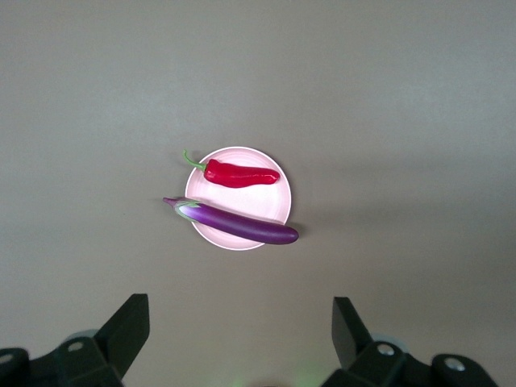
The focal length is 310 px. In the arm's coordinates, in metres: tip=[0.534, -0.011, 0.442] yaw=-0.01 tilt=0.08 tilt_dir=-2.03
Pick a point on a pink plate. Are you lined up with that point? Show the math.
Pink plate: at (260, 201)
Where the gripper would land: (262, 193)
Offset right in the image ≈ -0.004 m
Offset up in the image ≈ -0.016 m
Image right, in the arm's axes = (cos(yaw), sin(yaw)) = (cos(-0.01), sin(-0.01)) = (1.000, -0.010)
Image up, in the arm's axes = (-sin(yaw), cos(yaw)) = (0.010, 1.000)
Move = offset right × image right + offset up × image up = -0.004 × (1.000, -0.010) + (-0.016) × (0.010, 1.000) = (-0.004, -0.016) m
New position = tip + move = (0.534, -0.011) + (-0.004, -0.016) = (0.530, -0.027) m
Length of the move = √((-0.004)² + (-0.016)²) = 0.016 m
Lined up (within 0.02 m)? 0.016 < 0.02, so yes
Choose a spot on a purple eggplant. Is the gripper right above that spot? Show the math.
Purple eggplant: at (246, 227)
Where the gripper would land: (262, 193)
Offset right in the image ≈ -0.028 m
Offset up in the image ≈ -0.054 m
Image right, in the arm's axes = (cos(yaw), sin(yaw)) = (cos(-0.01), sin(-0.01)) = (1.000, -0.010)
Image up, in the arm's axes = (-sin(yaw), cos(yaw)) = (0.010, 1.000)
Move = offset right × image right + offset up × image up = -0.028 × (1.000, -0.010) + (-0.054) × (0.010, 1.000) = (-0.029, -0.054) m
New position = tip + move = (0.534, -0.011) + (-0.029, -0.054) = (0.505, -0.065) m
Length of the move = √((-0.029)² + (-0.054)²) = 0.061 m
Lined up (within 0.02 m)? 0.061 ≥ 0.02, so no
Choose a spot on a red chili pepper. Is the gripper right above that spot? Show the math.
Red chili pepper: at (228, 175)
Where the gripper would land: (262, 193)
Offset right in the image ≈ -0.059 m
Offset up in the image ≈ 0.038 m
Image right, in the arm's axes = (cos(yaw), sin(yaw)) = (cos(-0.01), sin(-0.01)) = (1.000, -0.010)
Image up, in the arm's axes = (-sin(yaw), cos(yaw)) = (0.010, 1.000)
Move = offset right × image right + offset up × image up = -0.059 × (1.000, -0.010) + 0.038 × (0.010, 1.000) = (-0.059, 0.039) m
New position = tip + move = (0.534, -0.011) + (-0.059, 0.039) = (0.475, 0.028) m
Length of the move = √((-0.059)² + 0.039²) = 0.071 m
Lined up (within 0.02 m)? 0.071 ≥ 0.02, so no
